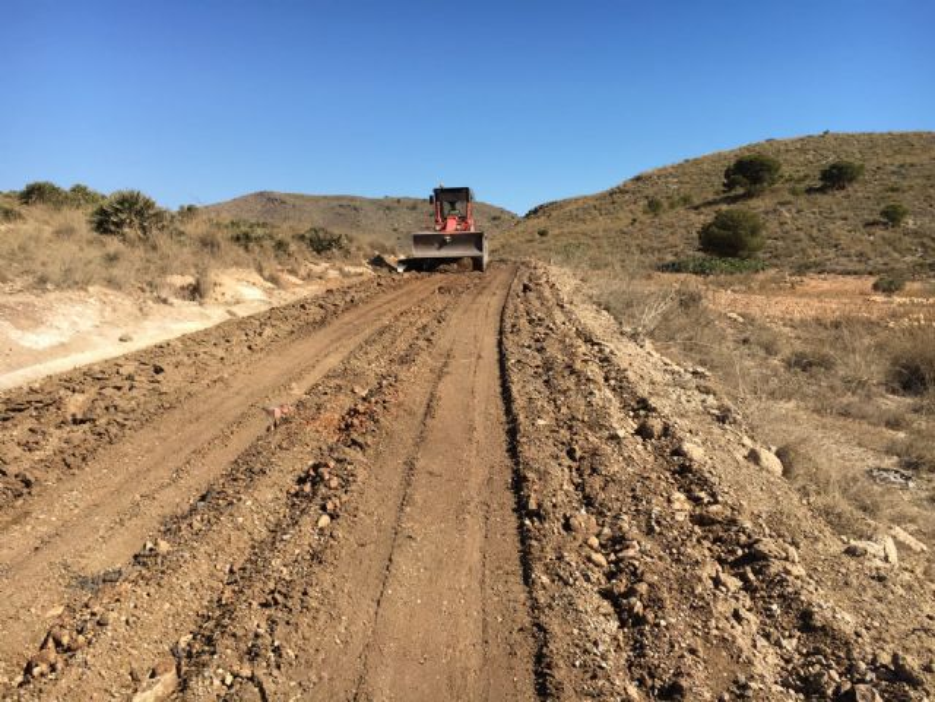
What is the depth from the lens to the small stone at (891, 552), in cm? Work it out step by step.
Edges: (887, 536), (892, 565)
True size across the view ≈ 23.3 cm
Apparent size = √((892 - 887)² + (565 - 536)²) = 29 px
Focal length ≈ 620 px
Distance from the camera = focal length · true size / apparent size = 620 · 23.3 / 29 = 498.1 cm
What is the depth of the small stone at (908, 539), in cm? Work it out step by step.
Edges: (890, 528), (926, 552)
True size across the view ≈ 36.4 cm
Apparent size = √((926 - 890)² + (552 - 528)²) = 43 px
Distance from the camera = focal length · true size / apparent size = 620 · 36.4 / 43 = 524.8 cm
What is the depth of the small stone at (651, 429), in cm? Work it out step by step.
Edges: (636, 428), (663, 428)
True size across the view ≈ 28.4 cm
Apparent size = 663 - 636 = 27 px
Distance from the camera = focal length · true size / apparent size = 620 · 28.4 / 27 = 652.1 cm
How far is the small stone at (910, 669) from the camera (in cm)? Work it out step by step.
Edges: (893, 653), (919, 687)
True size across the view ≈ 21.0 cm
Apparent size = √((919 - 893)² + (687 - 653)²) = 43 px
Distance from the camera = focal length · true size / apparent size = 620 · 21.0 / 43 = 302.8 cm
